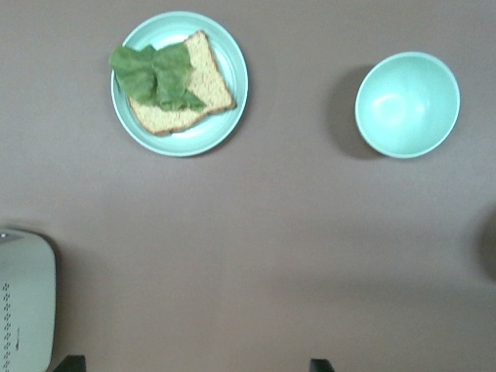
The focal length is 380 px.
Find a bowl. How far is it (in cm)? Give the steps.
Pixel: (408, 96)
Edges: (407, 52), (407, 157)
Size in pixels = 157 - 52 = 105 px
True size ~ 13.6 cm
Depth = focal length * true size / size in pixels = 380 * 13.6 / 105 = 49.2 cm
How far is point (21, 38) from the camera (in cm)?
57.3
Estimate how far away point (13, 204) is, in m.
0.612
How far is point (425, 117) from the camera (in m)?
0.534
